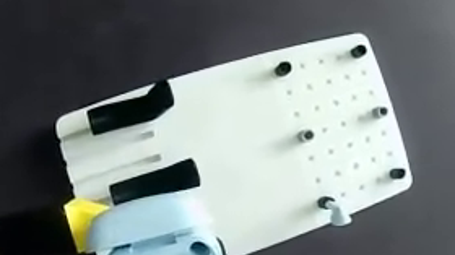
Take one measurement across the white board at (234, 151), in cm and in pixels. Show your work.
Real size ≈ 15.8 cm
Edge pixels: (208, 69), (265, 247)
Size in the image = √((265 - 208)² + (247 - 69)²) = 187 px
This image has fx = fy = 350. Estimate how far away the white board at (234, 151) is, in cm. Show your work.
Depth = focal length × real size / size in the image = 350 × 15.8 / 187 = 29.6 cm
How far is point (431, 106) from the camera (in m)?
0.318
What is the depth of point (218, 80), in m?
0.280
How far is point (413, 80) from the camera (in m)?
0.315
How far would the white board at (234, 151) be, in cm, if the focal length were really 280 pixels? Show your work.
Depth = focal length × real size / size in the image = 280 × 15.8 / 187 = 23.7 cm
